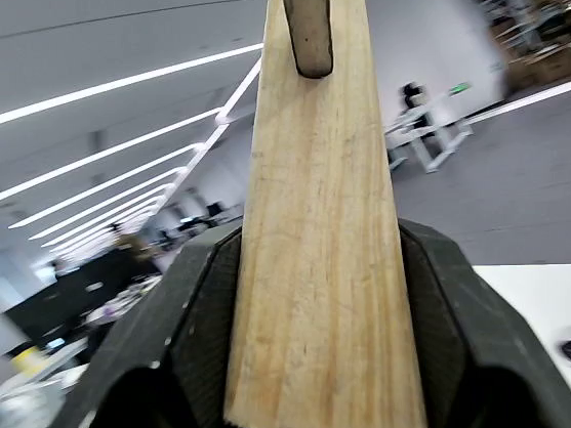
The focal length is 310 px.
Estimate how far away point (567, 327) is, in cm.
34.8
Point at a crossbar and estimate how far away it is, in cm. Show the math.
Pixel: (304, 5)
Endpoints: (285, 12), (329, 8)
Span in the image = √((329 − 285)² + (12 − 8)²) = 44 px
Actual span ≈ 1.3 cm
Depth = focal length × actual span / span in the image = 310 × 1.3 / 44 = 9.2 cm
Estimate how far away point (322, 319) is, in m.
0.07
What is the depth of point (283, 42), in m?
0.11
